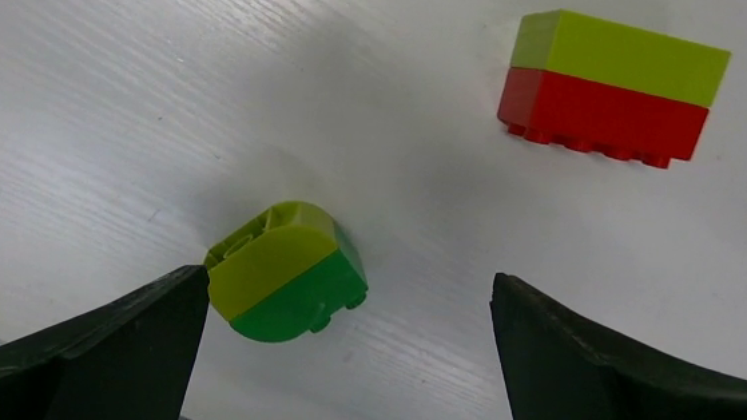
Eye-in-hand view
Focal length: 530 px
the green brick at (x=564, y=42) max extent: 3 inches
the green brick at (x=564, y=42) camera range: 7 inches
